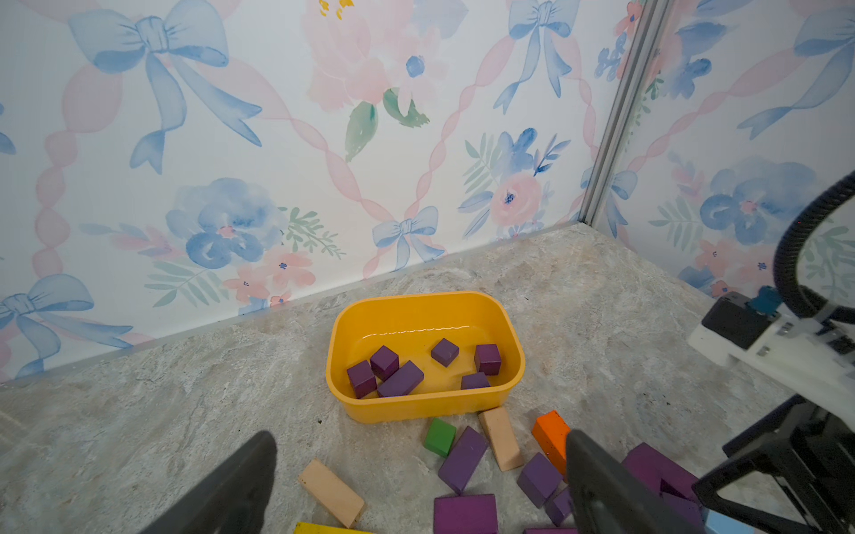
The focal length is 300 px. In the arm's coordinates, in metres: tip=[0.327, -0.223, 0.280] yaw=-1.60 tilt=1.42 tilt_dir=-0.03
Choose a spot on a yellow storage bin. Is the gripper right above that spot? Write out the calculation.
Yellow storage bin: pixel (417, 406)
Going straight down, the gripper lands: below the picture
Gap right in the picture ≈ -0.008 m
Gap up in the picture ≈ 0.148 m
Picture right, in the arm's axes = (cos(yaw), sin(yaw)) = (cos(-1.60), sin(-1.60)) = (-0.029, -1.000)
Picture up, in the arm's axes = (-sin(yaw), cos(yaw)) = (1.000, -0.029)
Move = gap right * picture right + gap up * picture up = -0.008 * (-0.029, -1.000) + 0.148 * (1.000, -0.029) = (0.148, 0.004) m
Goal = tip + move = (0.327, -0.223) + (0.148, 0.004) = (0.475, -0.219) m
Distance to move = sqrt(0.148^2 + 0.004^2) = 0.148 m
Lined up (within 0.02 m)? 0.148 >= 0.02, so no
